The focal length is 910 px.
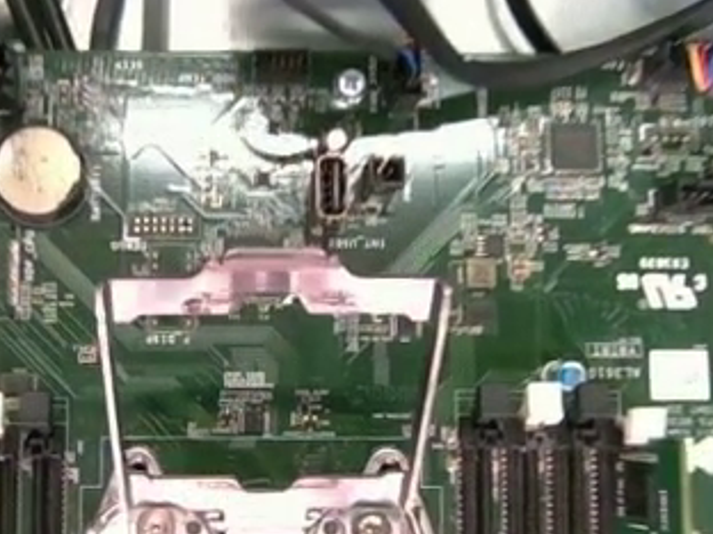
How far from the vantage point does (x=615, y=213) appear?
0.22 meters

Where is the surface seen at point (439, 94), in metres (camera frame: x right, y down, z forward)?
(0.018, -0.039, 0.219)

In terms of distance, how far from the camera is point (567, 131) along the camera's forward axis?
0.727 feet

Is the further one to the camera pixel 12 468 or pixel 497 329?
pixel 497 329

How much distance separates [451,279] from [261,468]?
6.0 centimetres

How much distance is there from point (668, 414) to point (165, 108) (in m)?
0.13

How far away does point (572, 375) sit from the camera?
0.20 m

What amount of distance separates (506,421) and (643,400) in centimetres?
3.6

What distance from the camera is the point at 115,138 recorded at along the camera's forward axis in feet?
0.68

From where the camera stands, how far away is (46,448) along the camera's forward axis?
0.593 feet

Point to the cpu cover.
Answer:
(275,274)

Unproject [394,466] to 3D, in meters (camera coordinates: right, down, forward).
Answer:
(0.008, 0.044, 0.201)

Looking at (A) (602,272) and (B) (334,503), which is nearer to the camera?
(B) (334,503)

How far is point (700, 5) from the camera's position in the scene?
0.22 m

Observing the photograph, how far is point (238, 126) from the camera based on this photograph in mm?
210

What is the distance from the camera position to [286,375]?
20.2 centimetres

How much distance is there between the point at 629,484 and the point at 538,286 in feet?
0.16

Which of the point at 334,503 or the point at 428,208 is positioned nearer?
the point at 334,503
